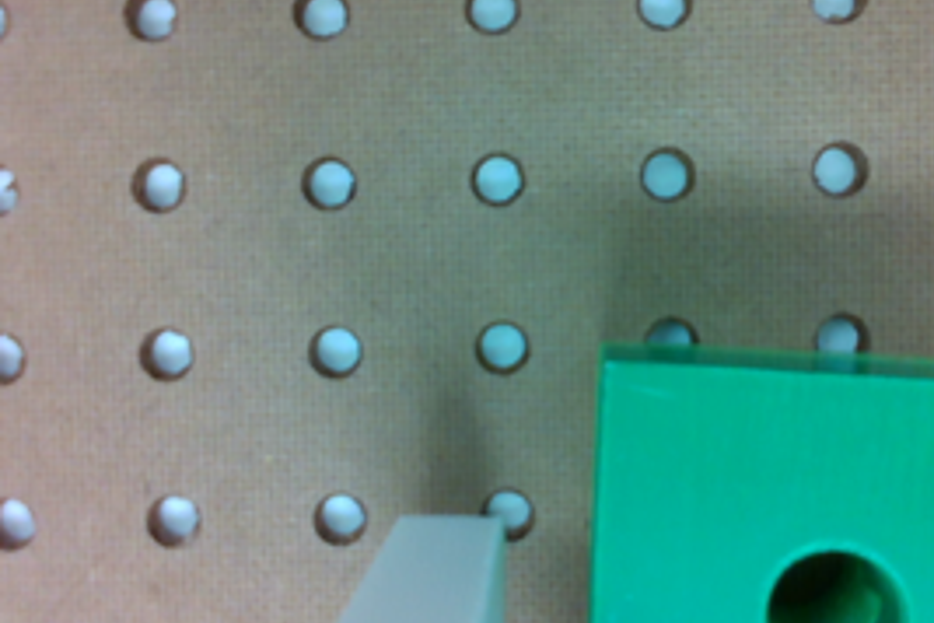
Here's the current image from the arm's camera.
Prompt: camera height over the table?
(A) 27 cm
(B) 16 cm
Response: B

